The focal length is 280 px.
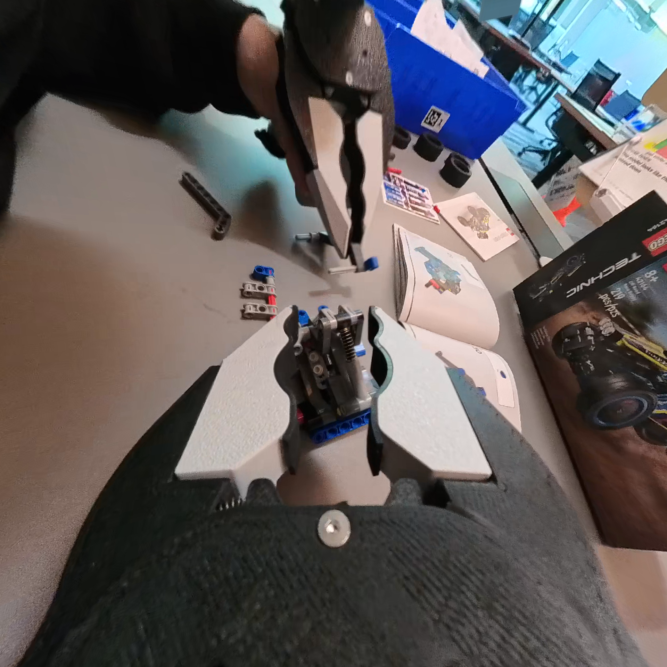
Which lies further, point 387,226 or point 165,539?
point 387,226

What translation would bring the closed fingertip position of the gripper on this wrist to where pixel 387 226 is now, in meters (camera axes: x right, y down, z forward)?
(0.060, -0.106, 0.161)

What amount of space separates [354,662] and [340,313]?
119 mm

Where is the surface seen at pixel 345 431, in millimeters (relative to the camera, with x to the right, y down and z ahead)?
(7, 56, 160)

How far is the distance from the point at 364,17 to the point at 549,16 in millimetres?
5046

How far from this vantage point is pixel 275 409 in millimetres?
77

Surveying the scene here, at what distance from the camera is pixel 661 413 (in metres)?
0.20

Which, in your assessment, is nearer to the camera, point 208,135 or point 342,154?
point 342,154

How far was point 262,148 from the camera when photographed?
291 mm

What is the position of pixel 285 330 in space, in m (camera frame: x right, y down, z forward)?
(-0.019, -0.001, 0.112)

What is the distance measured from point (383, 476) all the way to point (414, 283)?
0.16 m

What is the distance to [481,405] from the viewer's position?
0.259 feet

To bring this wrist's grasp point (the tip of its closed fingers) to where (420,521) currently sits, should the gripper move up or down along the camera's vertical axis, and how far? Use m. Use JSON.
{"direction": "down", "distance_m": 0.048}

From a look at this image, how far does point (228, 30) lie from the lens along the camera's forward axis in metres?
0.20

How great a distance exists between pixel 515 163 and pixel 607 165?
1.269 feet

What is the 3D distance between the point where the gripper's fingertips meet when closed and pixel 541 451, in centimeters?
22.4

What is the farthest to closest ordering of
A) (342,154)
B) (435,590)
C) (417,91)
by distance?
(417,91) > (342,154) > (435,590)

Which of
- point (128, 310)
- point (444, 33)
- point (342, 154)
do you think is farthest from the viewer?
point (444, 33)

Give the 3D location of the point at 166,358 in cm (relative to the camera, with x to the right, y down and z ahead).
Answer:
(-9.3, 1.4, 15.6)

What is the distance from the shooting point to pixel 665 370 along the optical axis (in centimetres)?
20.1

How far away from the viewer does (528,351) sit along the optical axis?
0.30 m

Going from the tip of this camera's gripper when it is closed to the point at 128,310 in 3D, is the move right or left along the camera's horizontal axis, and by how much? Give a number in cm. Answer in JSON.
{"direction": "left", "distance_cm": 11.8}

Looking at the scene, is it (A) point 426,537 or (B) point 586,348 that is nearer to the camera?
(A) point 426,537

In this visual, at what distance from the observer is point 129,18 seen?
19.7cm

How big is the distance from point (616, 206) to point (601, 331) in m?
0.18

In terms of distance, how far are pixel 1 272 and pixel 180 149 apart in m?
0.17

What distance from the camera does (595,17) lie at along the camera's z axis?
426.7cm
